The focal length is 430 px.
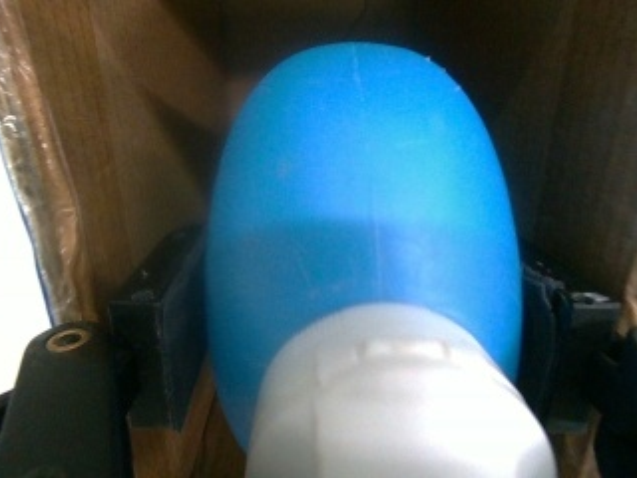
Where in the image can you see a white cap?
(395, 397)

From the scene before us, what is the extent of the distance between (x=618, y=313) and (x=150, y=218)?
8.6 centimetres

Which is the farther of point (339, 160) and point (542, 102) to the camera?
point (542, 102)

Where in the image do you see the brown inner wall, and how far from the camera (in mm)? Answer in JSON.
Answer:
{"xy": [106, 150], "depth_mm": 84}

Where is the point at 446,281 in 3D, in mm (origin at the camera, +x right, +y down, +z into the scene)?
(19, 7, 67)

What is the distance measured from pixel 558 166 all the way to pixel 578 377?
0.141 ft

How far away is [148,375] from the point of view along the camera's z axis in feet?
0.23

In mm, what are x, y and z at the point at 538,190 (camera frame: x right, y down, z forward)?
(44, -10, 88)

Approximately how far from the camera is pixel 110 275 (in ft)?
0.24

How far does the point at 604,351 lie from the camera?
0.223 ft

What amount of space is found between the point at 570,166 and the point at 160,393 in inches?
3.44

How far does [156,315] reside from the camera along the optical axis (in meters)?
0.07

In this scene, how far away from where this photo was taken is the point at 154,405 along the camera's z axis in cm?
7.1

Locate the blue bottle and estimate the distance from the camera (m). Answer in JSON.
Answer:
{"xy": [359, 200], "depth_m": 0.066}

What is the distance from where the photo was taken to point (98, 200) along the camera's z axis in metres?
0.08

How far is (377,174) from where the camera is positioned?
0.07m

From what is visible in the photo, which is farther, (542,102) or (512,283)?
(542,102)

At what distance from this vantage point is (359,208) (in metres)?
0.07

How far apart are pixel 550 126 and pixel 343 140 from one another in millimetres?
53
